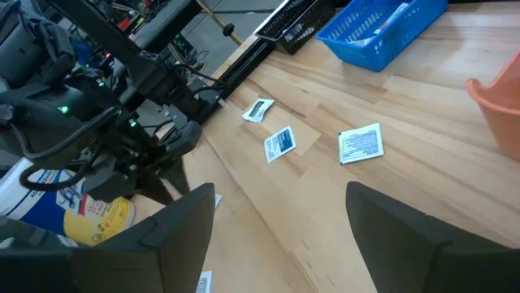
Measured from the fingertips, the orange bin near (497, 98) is 218 millimeters away.
